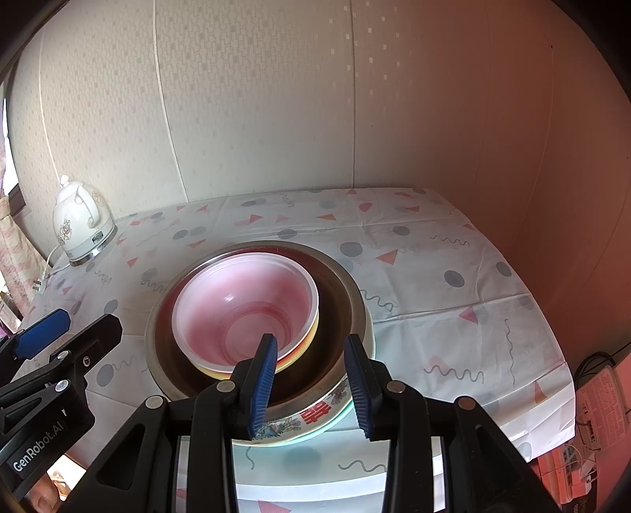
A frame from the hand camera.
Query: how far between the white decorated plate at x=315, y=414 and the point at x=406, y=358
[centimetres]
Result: 10.9 cm
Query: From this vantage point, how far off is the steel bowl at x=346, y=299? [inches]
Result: 7.4 in
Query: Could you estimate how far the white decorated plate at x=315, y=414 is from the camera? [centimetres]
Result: 15.0 cm
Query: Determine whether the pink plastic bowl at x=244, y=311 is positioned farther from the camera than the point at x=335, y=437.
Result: yes
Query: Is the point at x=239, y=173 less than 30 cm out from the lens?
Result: no
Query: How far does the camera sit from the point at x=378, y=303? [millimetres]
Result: 264 mm
